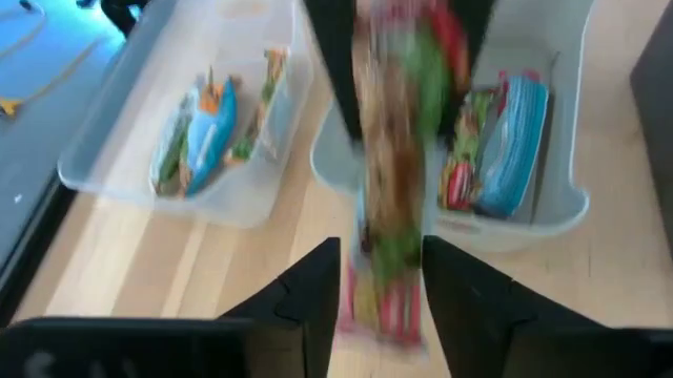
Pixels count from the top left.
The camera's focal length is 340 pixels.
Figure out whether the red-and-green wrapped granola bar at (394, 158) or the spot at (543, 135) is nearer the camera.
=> In this photo, of the spot at (543, 135) and the red-and-green wrapped granola bar at (394, 158), the one closer to the camera is the red-and-green wrapped granola bar at (394, 158).
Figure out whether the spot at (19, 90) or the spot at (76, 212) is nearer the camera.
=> In this photo, of the spot at (76, 212) and the spot at (19, 90), the one closer to the camera is the spot at (76, 212).
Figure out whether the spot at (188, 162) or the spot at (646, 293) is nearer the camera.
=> In this photo, of the spot at (646, 293) and the spot at (188, 162), the one closer to the camera is the spot at (646, 293).
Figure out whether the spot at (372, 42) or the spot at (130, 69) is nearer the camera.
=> In this photo, of the spot at (130, 69) and the spot at (372, 42), the one closer to the camera is the spot at (372, 42).
